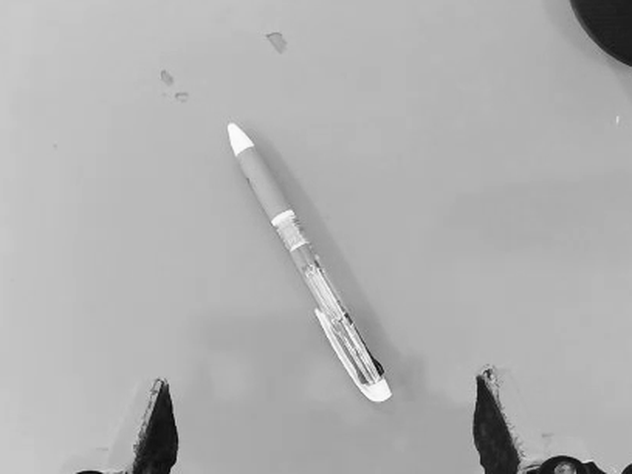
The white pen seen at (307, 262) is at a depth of 241 mm.
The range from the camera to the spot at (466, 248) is 242 mm.
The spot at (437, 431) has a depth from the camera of 235 mm.
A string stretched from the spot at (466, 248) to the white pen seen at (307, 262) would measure 71 mm.
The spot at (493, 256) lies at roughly 241 mm from the camera.
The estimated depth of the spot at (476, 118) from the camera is 248 mm.
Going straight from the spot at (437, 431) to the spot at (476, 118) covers 142 mm.
